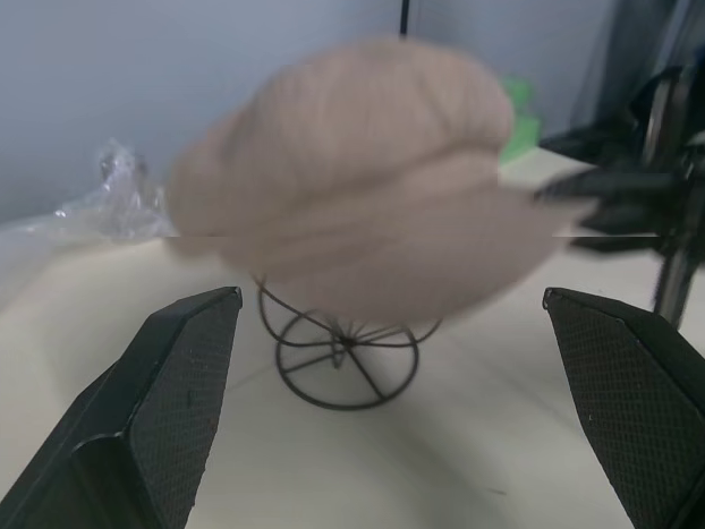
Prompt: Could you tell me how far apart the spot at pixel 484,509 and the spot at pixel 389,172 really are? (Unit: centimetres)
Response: Roughly 22.2 centimeters.

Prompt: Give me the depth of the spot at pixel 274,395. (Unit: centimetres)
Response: Roughly 34.7 centimeters.

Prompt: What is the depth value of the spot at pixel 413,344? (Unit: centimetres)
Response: Roughly 38.9 centimeters.

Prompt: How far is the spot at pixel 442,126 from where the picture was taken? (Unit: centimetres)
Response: Roughly 18.1 centimeters.

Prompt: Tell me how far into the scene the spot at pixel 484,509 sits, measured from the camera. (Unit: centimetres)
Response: Roughly 27.4 centimeters.

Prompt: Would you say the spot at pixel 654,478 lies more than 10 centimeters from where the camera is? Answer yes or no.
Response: No.

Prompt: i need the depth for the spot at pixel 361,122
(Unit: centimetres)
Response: Roughly 17.5 centimeters.

